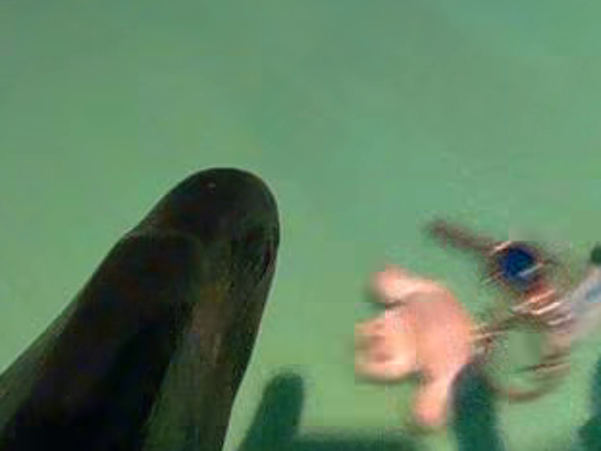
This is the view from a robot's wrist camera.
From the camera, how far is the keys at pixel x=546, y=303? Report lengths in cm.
28.0 cm
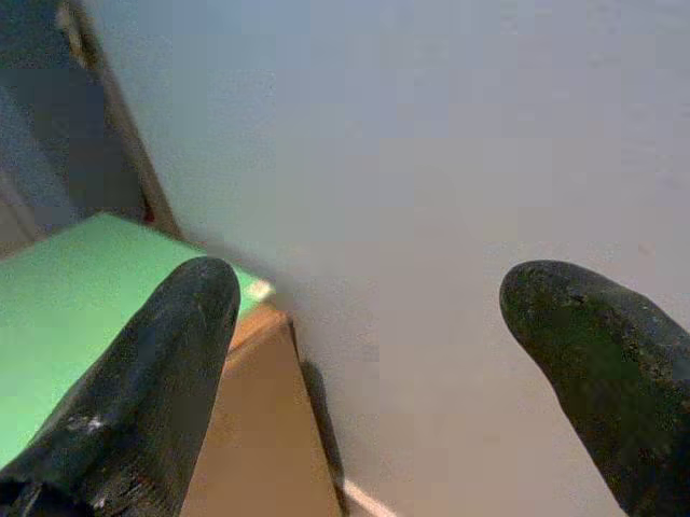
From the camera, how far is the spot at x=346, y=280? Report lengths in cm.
42.8 cm
